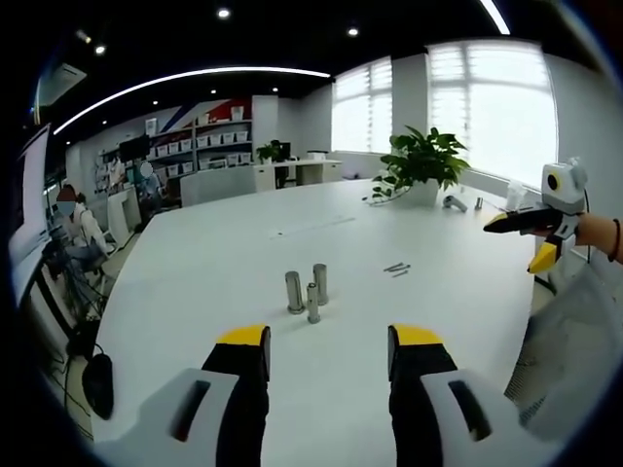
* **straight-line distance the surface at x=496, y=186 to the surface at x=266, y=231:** 240 centimetres.
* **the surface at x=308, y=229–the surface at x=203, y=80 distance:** 551 centimetres.
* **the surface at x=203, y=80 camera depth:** 326 centimetres.
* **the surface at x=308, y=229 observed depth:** 59 centimetres.
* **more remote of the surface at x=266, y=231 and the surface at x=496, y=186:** The surface at x=496, y=186.
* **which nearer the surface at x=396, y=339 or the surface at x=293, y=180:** The surface at x=396, y=339.
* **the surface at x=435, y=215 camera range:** 72 centimetres.
